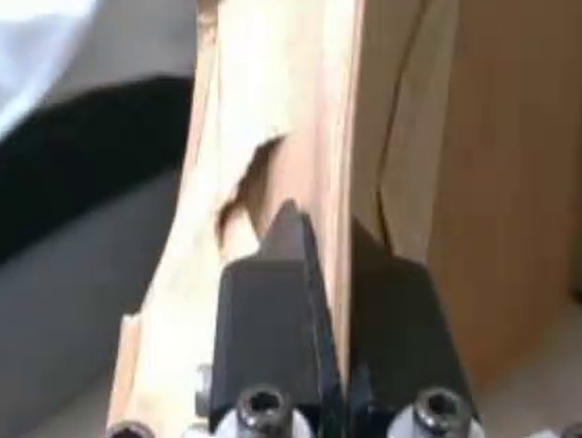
The camera sees pixel 470,124 at a depth of 71.4 cm.
In this photo, of pixel 572,288 and pixel 579,21, the more distant one is pixel 572,288.
In camera coordinates, pixel 579,146 has a depth of 85.8 cm.
The 3D distance between pixel 572,288 and pixel 470,124 comes to 34.1 cm.
The actual distance between pixel 29,260 and pixel 579,21 is close to 71.2 cm.
The distance between the lens and pixel 29,260 is 88.1 cm.
The range from the camera to pixel 11,2 is 75.0 cm.
